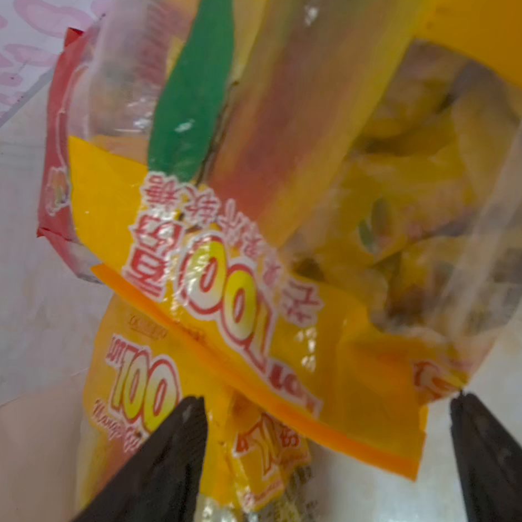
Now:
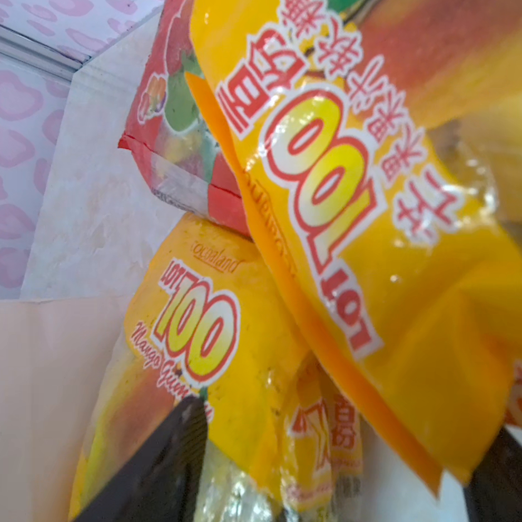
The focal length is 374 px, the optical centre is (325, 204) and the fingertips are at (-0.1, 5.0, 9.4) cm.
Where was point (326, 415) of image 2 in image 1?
[268, 429]
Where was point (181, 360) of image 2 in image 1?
[138, 424]
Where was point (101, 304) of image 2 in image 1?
[60, 390]
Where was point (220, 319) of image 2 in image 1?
[163, 380]
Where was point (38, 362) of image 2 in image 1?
[11, 466]
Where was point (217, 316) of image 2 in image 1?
[160, 378]
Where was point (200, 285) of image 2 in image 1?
[141, 354]
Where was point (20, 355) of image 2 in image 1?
out of view
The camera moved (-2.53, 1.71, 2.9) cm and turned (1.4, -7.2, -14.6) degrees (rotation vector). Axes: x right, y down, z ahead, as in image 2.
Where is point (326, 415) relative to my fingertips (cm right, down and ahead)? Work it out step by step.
In image 1: (268, 429)
Lens distortion: small
With the camera's turn undone = (268, 429) rotated by (-1.4, 7.2, 14.6) degrees = (259, 421)
Parallax in x = 259 - 326 = -67 px
Pixels from centre = 259 - 325 = -66 px
Depth = (focal length · move right - pixels from centre · move ahead) / parallax = (374 · (-2.53) - (-66) · 2.9) / (-67) = (-946.22 - (-191.4)) / (-67) = -754.82 / (-67) = 11.3 cm
Right of the camera ≈ 0.0 cm
Down from the camera ≈ 6.0 cm
Offset = (right, down, depth) - fingertips = (0.0, 6.0, 11.3) - (-0.1, 5.0, 9.4) = (0.1, 1.0, 1.9) cm
Would the fingertips close on that exact spot? maybe
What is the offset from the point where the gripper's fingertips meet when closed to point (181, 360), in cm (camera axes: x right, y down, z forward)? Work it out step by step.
In image 1: (138, 424)
Lens distortion: small, but non-square pixels can throw off triangulation
Depth ≈ 13.5 cm
Right of the camera ≈ -5.2 cm
Down from the camera ≈ 5.3 cm
Offset = (right, down, depth) - fingertips = (-5.2, 5.3, 13.5) - (-0.1, 5.0, 9.4) = (-5.1, 0.3, 4.1) cm
Would the fingertips close on that exact spot? no
